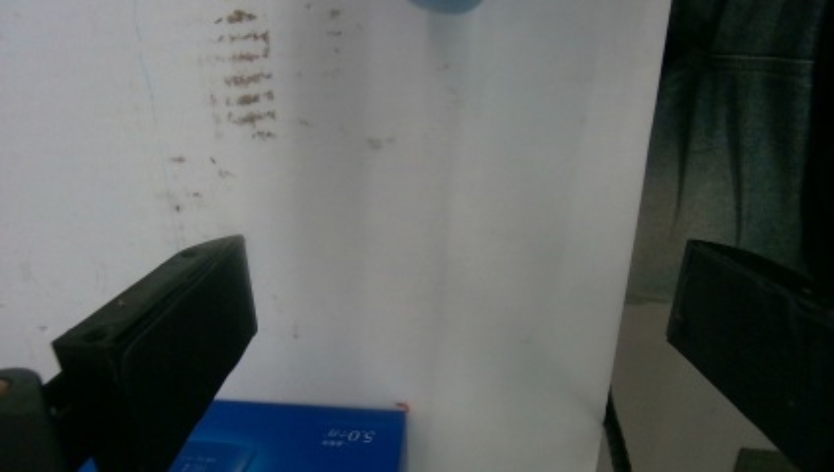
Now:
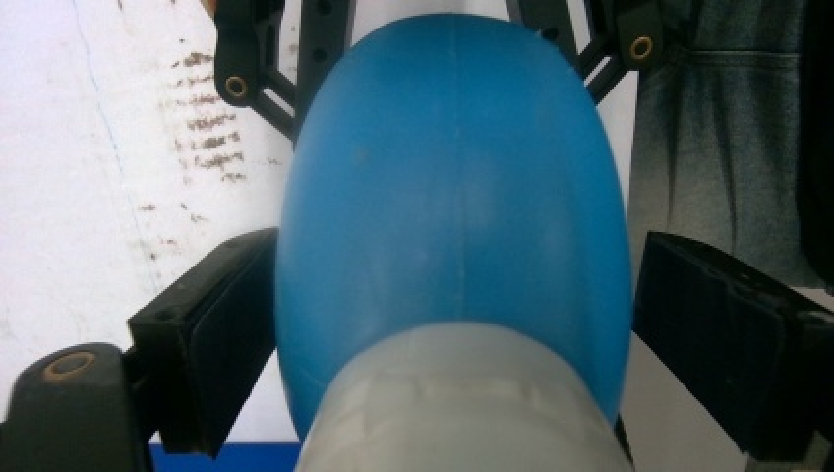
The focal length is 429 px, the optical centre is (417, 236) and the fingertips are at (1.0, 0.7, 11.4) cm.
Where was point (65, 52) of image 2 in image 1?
[113, 2]
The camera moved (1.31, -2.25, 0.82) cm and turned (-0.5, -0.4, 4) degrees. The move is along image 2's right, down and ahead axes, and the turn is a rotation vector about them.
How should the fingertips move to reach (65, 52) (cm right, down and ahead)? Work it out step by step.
Match in image 1: (113, 2)
Lens distortion: small
With the camera's turn undone = (113, 2) rotated by (0.5, 0.4, -4) degrees = (100, 20)
Disparity in x = 100 - 65 = 35 px
Pixels from centre = 100 - 417 = -317 px
Depth = (focal length · move right - pixels from centre · move ahead) / disparity = (429 · 1.31 - (-317) · 0.82) / 35 = (561.99 - (-259.94)) / 35 = 821.93 / 35 = 23.5 cm
Right of the camera ≈ -19.5 cm
Down from the camera ≈ -10.2 cm
From the fingertips = (right, down, depth) - fingertips = (-19.5, -10.2, 23.5) - (1.0, 0.7, 11.4) = (-20.5, -10.9, 12.1) cm
Between the fingers? no
